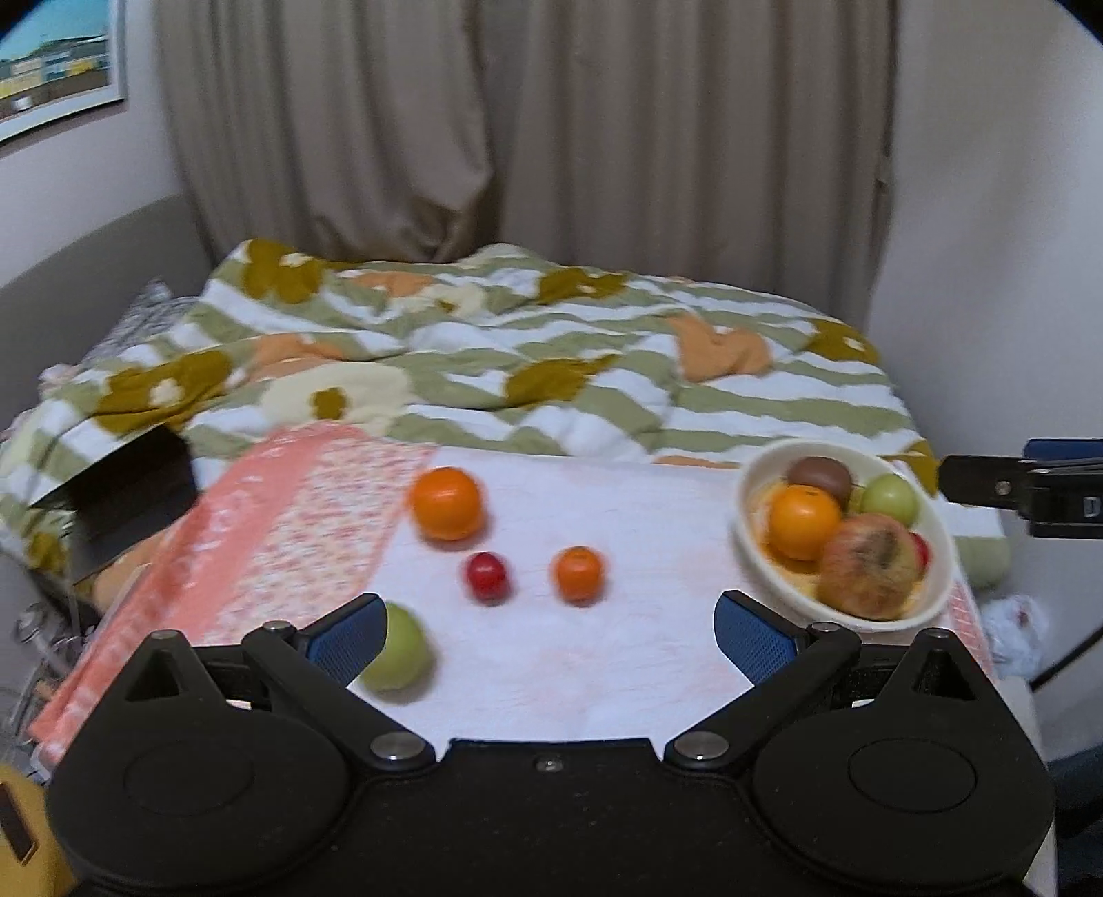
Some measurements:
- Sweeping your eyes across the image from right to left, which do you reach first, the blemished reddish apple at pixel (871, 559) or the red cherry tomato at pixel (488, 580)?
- the blemished reddish apple
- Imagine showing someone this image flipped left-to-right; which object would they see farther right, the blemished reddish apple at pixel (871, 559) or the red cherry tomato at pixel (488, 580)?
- the red cherry tomato
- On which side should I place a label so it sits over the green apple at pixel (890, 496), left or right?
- right
